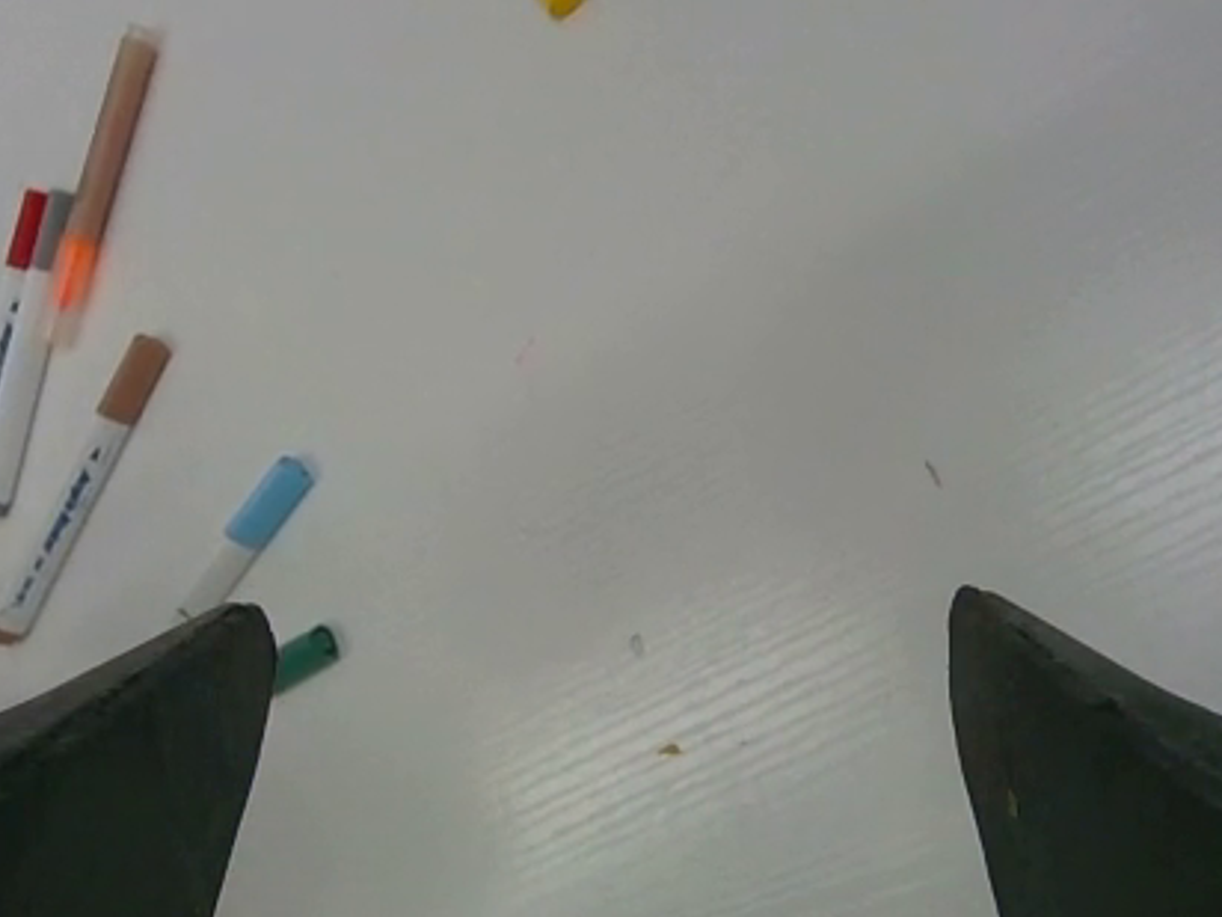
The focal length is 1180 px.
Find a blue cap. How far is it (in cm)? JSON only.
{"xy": [274, 497], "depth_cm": 36.6}
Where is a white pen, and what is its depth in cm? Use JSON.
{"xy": [123, 399], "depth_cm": 39.8}
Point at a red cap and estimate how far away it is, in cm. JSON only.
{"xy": [25, 235], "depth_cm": 42.6}
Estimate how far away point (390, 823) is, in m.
0.341
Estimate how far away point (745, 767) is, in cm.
29.9
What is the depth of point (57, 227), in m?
0.423
